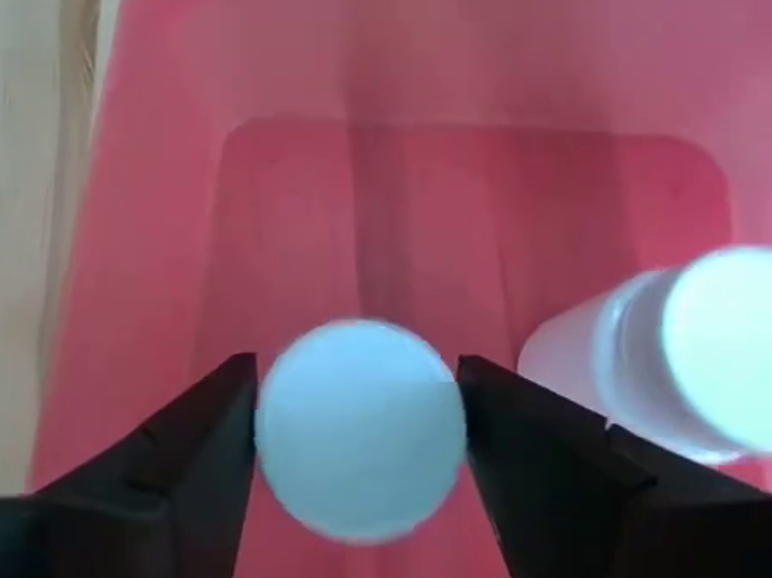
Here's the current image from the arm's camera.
Prompt: How far should the hand move laterally to line up with the round white cap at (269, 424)? Tell me briefly.
Response: Around 1.8 cm left.

Prompt: How far should the hand move laterally to line up with the white-capped pill bottle? Tell me briefly.
Response: Around 0.3 cm left.

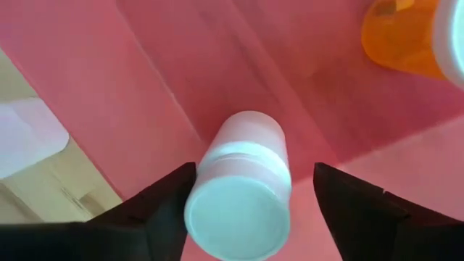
Prompt: How far should the hand move laterally to line up with the white pill bottle at (243, 184)? Tell me briefly.
Response: Around 0.9 cm left.

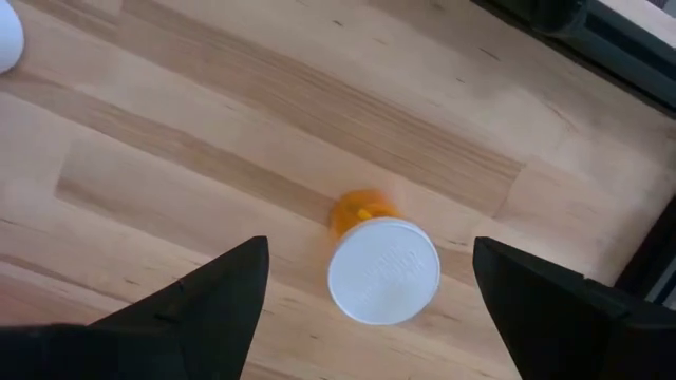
Prompt: How far should the hand move laterally to line up with the orange bottle? Tell me briefly.
Response: Around 0.4 cm right.

